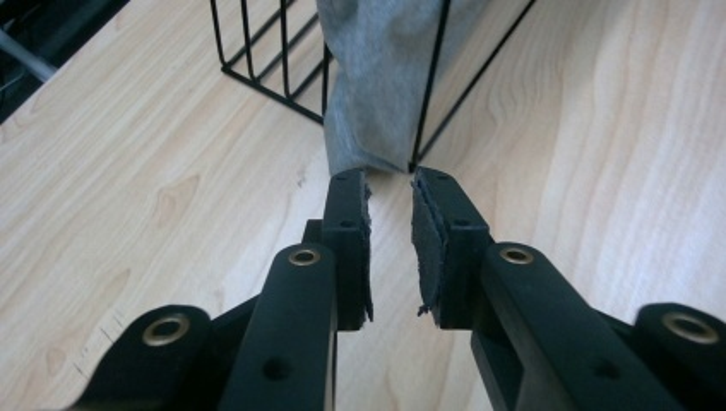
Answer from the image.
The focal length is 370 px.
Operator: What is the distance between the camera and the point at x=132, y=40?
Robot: 11.9 inches
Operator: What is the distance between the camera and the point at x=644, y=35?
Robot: 8.4 inches
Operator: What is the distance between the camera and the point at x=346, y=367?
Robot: 6.7 inches
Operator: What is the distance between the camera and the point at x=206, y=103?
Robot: 10.1 inches
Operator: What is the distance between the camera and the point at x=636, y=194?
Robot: 7.1 inches
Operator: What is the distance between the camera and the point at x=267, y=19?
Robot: 11.0 inches
